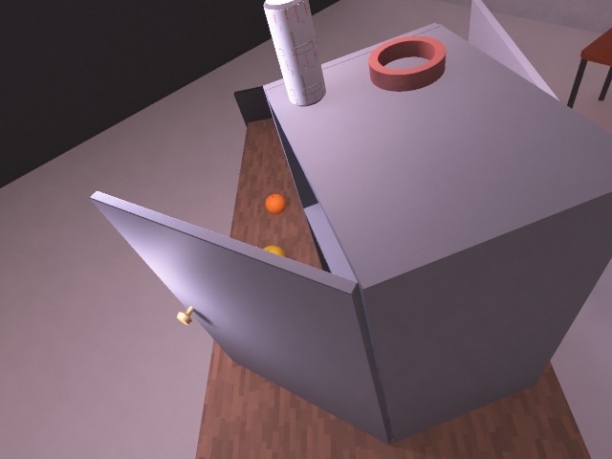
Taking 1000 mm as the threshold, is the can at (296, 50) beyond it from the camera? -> no
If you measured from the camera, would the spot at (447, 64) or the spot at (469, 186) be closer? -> the spot at (469, 186)
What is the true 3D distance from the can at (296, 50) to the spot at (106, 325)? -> ~1950 mm
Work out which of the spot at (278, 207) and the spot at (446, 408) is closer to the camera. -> the spot at (446, 408)
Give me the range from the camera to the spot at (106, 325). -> ~2011 mm
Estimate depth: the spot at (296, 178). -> ~740 mm
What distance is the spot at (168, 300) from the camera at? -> ~2027 mm
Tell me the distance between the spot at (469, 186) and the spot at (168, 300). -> ~1890 mm
